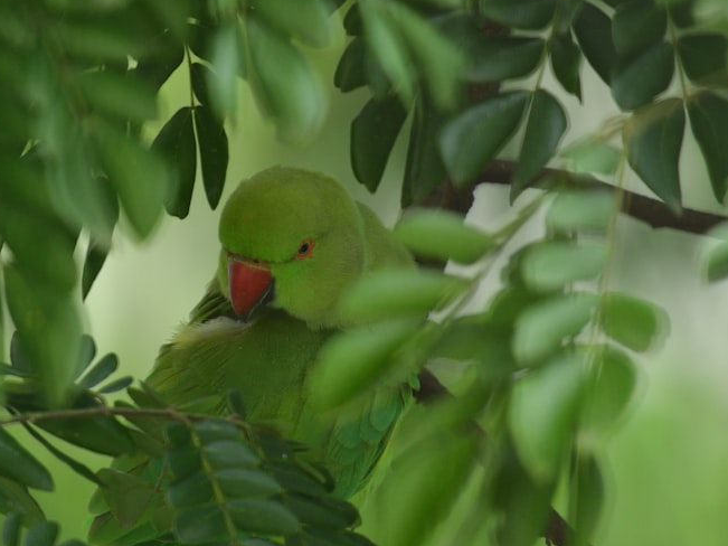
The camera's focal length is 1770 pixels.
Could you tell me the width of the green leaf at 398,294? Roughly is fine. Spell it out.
one centimetre

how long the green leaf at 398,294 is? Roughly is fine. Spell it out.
three centimetres

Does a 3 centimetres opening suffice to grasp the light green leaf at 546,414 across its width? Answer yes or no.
yes

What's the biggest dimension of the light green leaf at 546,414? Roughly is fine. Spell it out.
three centimetres

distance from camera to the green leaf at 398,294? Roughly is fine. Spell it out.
forty centimetres

